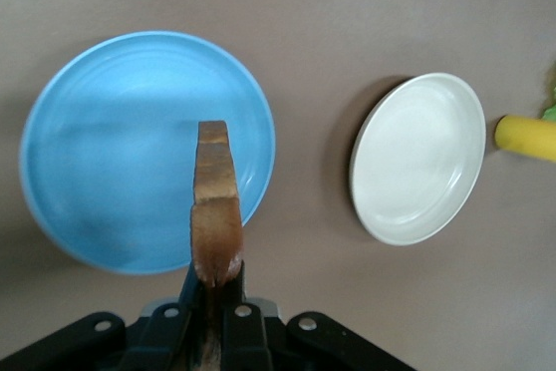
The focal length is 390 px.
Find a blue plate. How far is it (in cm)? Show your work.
Pixel: (110, 139)
Opposite edges: (40, 226), (250, 74)
Size in pixels = √((250 - 40)² + (226 - 74)²) = 259 px
Real size ≈ 20.0 cm
Distance = focal length · real size / size in pixels = 390 · 20.0 / 259 = 30.1 cm
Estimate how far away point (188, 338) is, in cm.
11.6
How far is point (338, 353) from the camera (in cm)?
9.6
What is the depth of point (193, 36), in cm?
30.0
